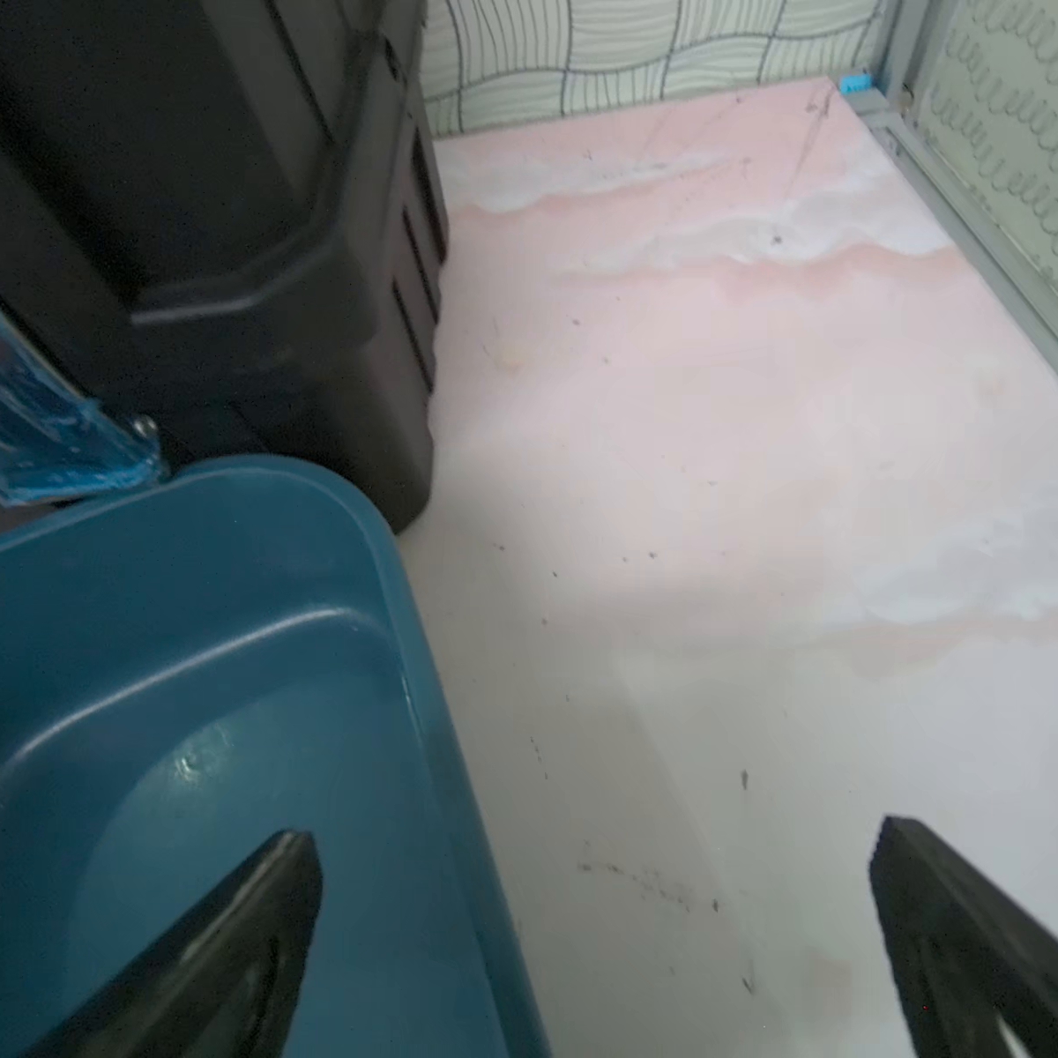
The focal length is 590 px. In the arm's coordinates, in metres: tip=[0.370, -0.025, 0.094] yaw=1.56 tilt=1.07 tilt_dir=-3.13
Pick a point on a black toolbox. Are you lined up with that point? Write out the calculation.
Black toolbox: at (118, 183)
Spot straight below the gripper: (606, 899)
Offset right in the picture ≈ -0.082 m
Offset up in the picture ≈ 0.091 m
Picture right, in the arm's axes = (cos(yaw), sin(yaw)) = (cos(1.56), sin(1.56)) = (0.011, 1.000)
Picture up, in the arm's axes = (-sin(yaw), cos(yaw)) = (-1.000, 0.011)
Move = offset right × picture right + offset up × picture up = -0.082 × (0.011, 1.000) + 0.091 × (-1.000, 0.011) = (-0.092, -0.081) m
Goal = tip + move = (0.370, -0.025) + (-0.092, -0.081) = (0.278, -0.106) m
Distance to move = √((-0.092)² + (-0.081)²) = 0.123 m
Lined up (within 0.02 m)? 0.123 ≥ 0.02, so no
